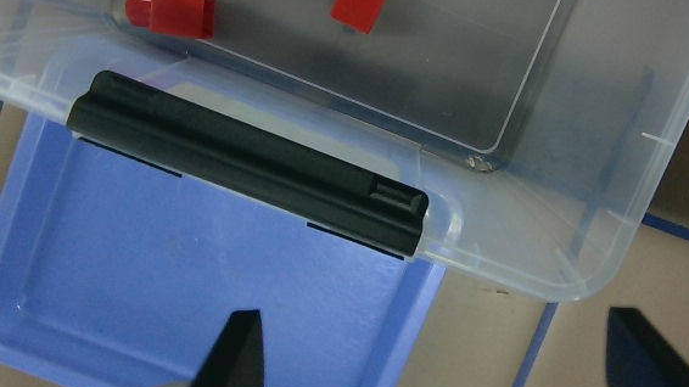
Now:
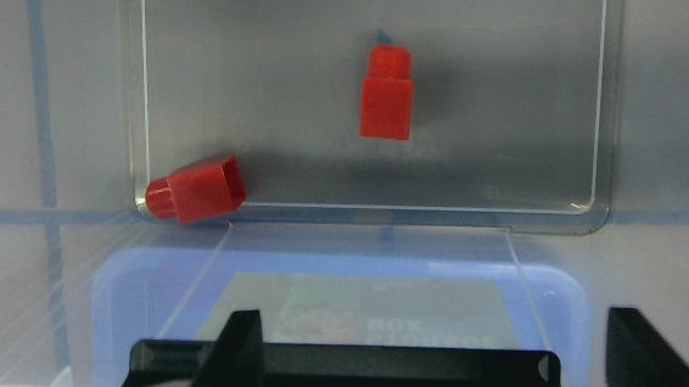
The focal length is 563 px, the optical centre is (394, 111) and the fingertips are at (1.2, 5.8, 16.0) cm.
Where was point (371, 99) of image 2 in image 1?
out of view
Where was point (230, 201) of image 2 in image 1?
[200, 31]
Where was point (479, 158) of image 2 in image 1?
[418, 78]
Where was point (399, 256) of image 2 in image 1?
[325, 127]
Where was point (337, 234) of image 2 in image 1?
[278, 96]
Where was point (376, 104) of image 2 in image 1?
out of view
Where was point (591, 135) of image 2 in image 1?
[513, 94]
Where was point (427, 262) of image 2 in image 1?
[347, 140]
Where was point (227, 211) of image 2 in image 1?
[194, 38]
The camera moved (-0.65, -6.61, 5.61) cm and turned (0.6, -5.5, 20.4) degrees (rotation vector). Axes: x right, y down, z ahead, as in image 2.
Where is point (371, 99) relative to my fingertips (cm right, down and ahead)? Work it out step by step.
In image 1: out of view, so can't triangulate
Depth ≈ 34.6 cm
Right of the camera = (x - centre x) * depth / focal length = (371 - 394) * 34.6 / 563 = -1.4 cm
Down from the camera = (y - centre y) * depth / focal length = (99 - 111) * 34.6 / 563 = -0.7 cm
From the fingertips = (right, down, depth) - fingertips = (-1.4, -0.7, 34.6) - (1.2, 5.8, 16.0) = (-2.6, -6.5, 18.6) cm
Would the fingertips close on that exact spot? no
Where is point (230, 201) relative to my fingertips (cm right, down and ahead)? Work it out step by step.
In image 1: (200, 31)
Lens distortion: small
Corrected for the turn = (200, 31) rotated by (-0.6, 5.5, -20.4) degrees = (244, 100)
Parallax in y = 100 - 201 = -101 px
Pixels from centre = 100 - 111 = -11 px
Depth = (focal length * move down - pixels from centre * move ahead) / parallax = (563 * (-6.61) - (-11) * 5.61) / (-101) = (-3721.43 - (-61.71)) / (-101) = -3659.72 / (-101) = 36.2 cm
Right of the camera = (x - centre x) * depth / focal length = (230 - 394) * 36.2 / 563 = -10.5 cm
Down from the camera = (y - centre y) * depth / focal length = (201 - 111) * 36.2 / 563 = 5.8 cm
From the fingertips = (right, down, depth) - fingertips = (-10.5, 5.8, 36.2) - (1.2, 5.8, 16.0) = (-11.7, 0.0, 20.2) cm
Would the fingertips close on that exact spot? no
